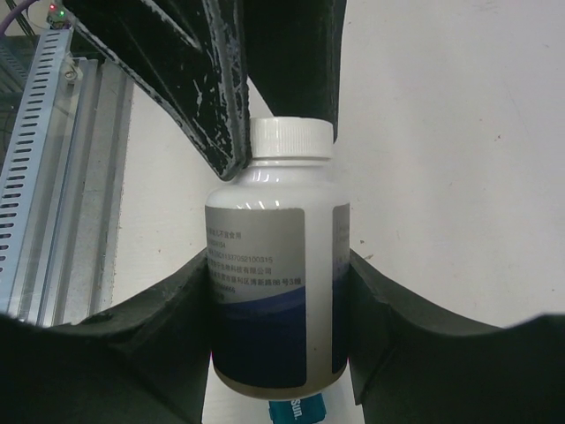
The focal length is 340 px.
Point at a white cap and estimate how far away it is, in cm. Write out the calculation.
Location: (277, 137)
Edge pixels: (250, 138), (333, 137)
Size in the image = sqrt((333 - 250)^2 + (138 - 137)^2) = 83 px
True size: about 2.7 cm
Distance from the camera = focal length * true size / size in the image = 340 * 2.7 / 83 = 11.1 cm
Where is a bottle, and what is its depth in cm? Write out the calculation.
Location: (277, 224)
Edge pixels: (277, 117), (277, 399)
Size in the image = 399 - 117 = 282 px
True size: about 8.6 cm
Distance from the camera = focal length * true size / size in the image = 340 * 8.6 / 282 = 10.4 cm
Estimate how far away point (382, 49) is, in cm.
43.3
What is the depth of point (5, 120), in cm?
38.7
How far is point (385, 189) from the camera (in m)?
0.351
